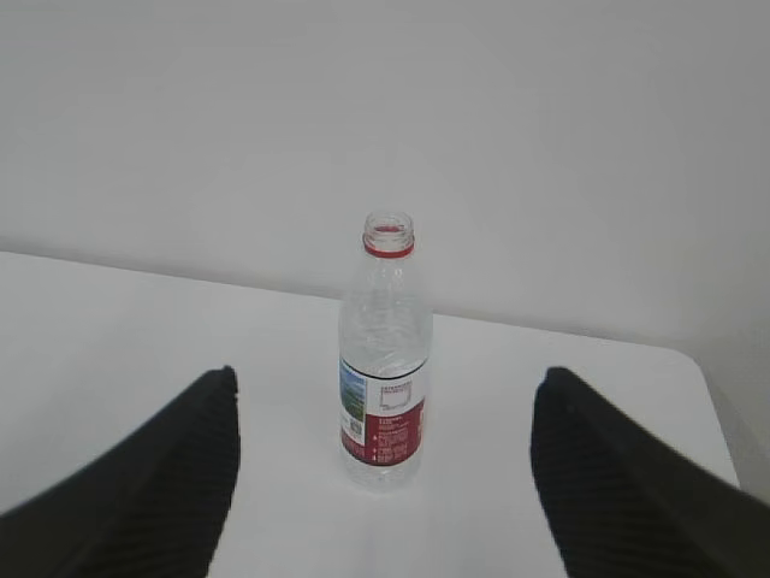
Jaw opening for the bottle, in meters? Just the number. Answer: 0.061
In this picture, how far from the camera is the bottle, in meters? Just the number. Answer: 0.378
